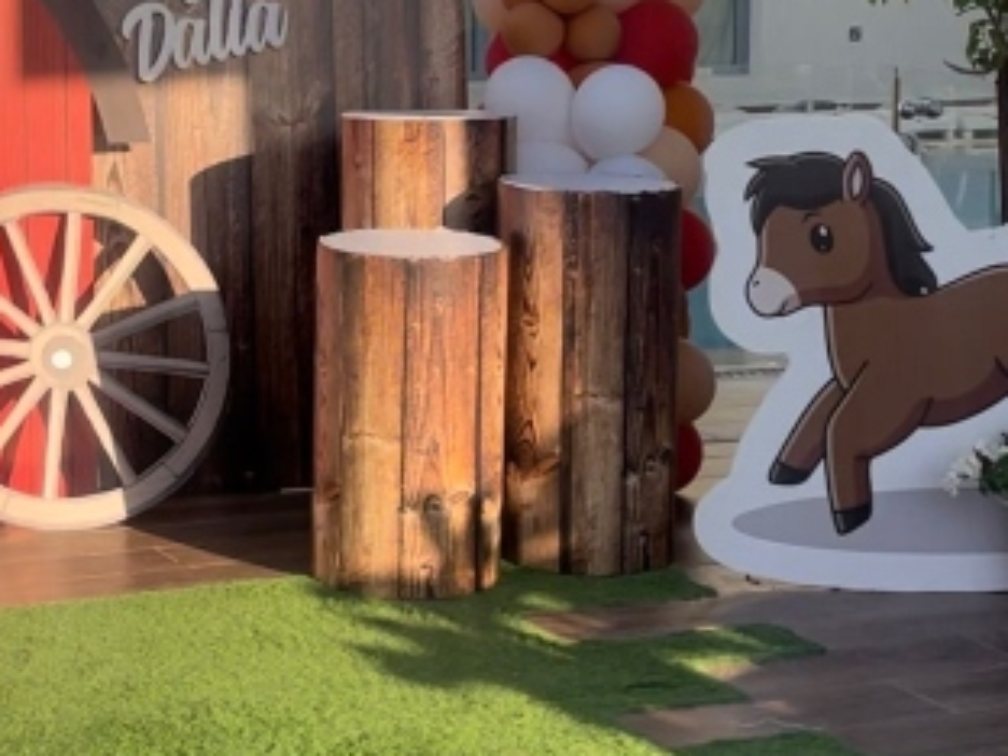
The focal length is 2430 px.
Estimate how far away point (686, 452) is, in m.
6.641
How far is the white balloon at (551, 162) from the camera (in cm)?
662.9
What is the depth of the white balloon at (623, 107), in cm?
654.7
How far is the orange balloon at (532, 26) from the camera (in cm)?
671.9
